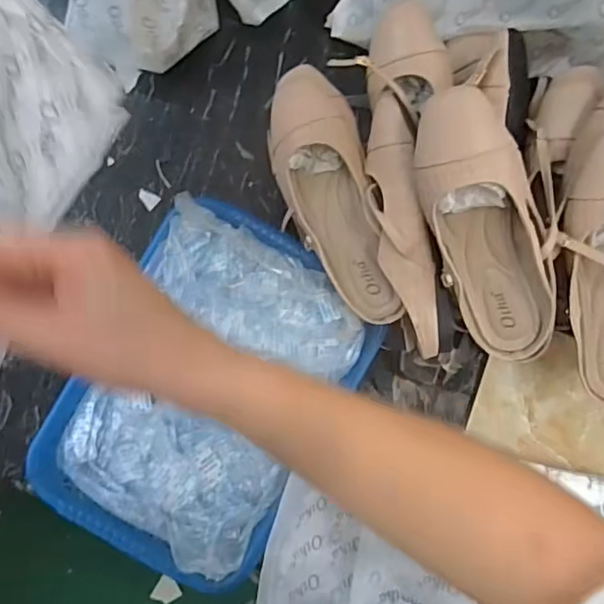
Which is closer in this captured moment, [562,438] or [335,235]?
[335,235]

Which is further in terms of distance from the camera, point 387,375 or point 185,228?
point 387,375

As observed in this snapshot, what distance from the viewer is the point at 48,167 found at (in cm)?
39.8

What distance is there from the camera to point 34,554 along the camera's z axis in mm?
1353

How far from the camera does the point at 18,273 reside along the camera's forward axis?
0.842 ft

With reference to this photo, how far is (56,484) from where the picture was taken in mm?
544

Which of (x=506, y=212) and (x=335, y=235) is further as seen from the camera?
(x=335, y=235)

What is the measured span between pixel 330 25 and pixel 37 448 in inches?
21.18

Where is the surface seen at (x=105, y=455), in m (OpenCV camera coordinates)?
(-0.186, 0.146, 0.539)

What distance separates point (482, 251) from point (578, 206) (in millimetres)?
84

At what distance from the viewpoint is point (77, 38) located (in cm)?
60.7

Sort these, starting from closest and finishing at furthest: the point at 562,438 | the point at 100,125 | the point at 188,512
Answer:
the point at 100,125, the point at 188,512, the point at 562,438

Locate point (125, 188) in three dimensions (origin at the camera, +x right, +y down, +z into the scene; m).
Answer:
(-0.198, -0.128, 0.638)

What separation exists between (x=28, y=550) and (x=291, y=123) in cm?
129.4

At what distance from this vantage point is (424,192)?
0.460 meters

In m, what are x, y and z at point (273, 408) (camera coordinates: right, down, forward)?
(-0.013, 0.048, 0.259)

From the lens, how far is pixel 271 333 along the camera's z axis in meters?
0.579

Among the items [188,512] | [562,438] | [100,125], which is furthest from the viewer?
[562,438]

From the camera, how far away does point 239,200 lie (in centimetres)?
63.9

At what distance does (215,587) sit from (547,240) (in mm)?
430

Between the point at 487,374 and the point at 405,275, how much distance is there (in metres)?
0.191

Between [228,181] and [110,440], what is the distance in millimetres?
301

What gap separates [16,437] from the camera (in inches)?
24.60
